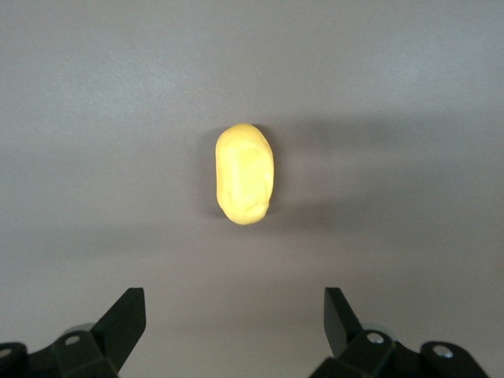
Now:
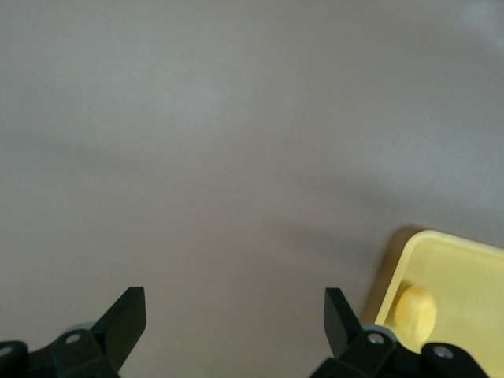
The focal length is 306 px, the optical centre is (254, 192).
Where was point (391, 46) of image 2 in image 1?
out of view
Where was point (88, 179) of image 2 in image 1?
[43, 221]
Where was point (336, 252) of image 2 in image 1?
[466, 184]
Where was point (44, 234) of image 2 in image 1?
[17, 325]
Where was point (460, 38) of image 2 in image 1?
out of view
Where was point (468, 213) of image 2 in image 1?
out of view
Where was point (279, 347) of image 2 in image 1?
hidden
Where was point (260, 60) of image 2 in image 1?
out of view
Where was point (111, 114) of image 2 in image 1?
[31, 104]
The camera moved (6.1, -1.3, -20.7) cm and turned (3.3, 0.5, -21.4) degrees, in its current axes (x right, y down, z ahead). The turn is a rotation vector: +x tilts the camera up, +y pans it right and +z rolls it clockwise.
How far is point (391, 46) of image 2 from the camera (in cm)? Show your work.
Same point in image 1: out of view, so can't triangulate
Depth by eye ≈ 45.7 cm
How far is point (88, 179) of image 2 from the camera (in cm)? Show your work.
Same point in image 1: (43, 221)
Lens distortion: small
With the camera's turn undone = (43, 221) rotated by (-3.3, -0.5, 21.4) degrees = (40, 158)
Disparity in x = 40 - 88 = -48 px
Pixels from centre = 40 - 254 = -214 px
Depth = (focal length * move right - pixels from centre * move ahead) / disparity = (306 * 6.1 - (-214) * (-20.7)) / (-48) = (1866.6 - 4429.8) / (-48) = -2563.2 / (-48) = 53.4 cm
